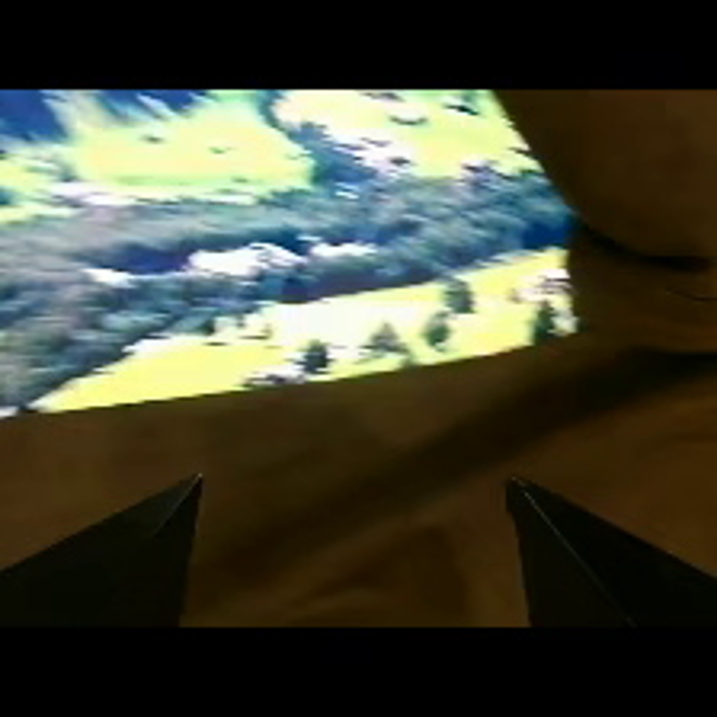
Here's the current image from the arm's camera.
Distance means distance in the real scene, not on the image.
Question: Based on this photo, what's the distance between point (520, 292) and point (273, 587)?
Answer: 17.3 centimeters

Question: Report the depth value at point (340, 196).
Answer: 34.6 centimeters

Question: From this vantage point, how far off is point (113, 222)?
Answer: 34.4 centimeters

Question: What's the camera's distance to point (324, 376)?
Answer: 35.7 centimeters

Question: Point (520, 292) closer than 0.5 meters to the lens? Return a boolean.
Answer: True

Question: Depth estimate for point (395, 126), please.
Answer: 34.5 centimeters

